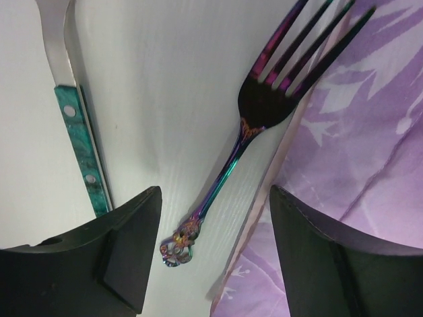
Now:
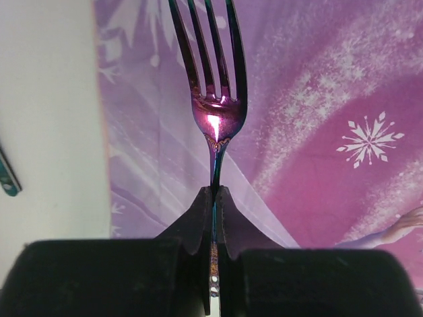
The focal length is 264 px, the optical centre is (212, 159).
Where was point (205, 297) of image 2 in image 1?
on the gripper
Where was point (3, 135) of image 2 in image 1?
[114, 168]
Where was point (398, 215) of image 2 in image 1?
out of view
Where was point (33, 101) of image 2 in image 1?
[173, 138]
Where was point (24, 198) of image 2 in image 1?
hidden
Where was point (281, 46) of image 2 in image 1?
out of view
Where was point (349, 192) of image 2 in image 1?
out of view
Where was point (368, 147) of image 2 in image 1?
out of view
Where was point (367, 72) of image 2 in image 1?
out of view
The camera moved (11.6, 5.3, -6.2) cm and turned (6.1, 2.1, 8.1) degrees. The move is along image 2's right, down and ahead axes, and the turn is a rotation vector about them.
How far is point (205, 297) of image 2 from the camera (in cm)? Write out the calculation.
Match in image 1: it moves with the camera, so can't triangulate
Estimated depth ≈ 6.5 cm
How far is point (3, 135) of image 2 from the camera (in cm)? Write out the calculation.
Match in image 1: (114, 168)
Lens distortion: small
With the camera's turn undone = (114, 168) rotated by (-6.1, -2.1, -8.1) degrees = (106, 211)
Disparity in x = 106 − 3 = 103 px
Pixels from centre = 106 − 212 = -106 px
Depth = (focal length × move right − pixels from centre × move ahead) ÷ disparity = (264 × 11.6 − (-106) × (-6.2)) ÷ 103 = (3062.4 − 657.2) ÷ 103 = 2405.2 ÷ 103 = 23.4 cm
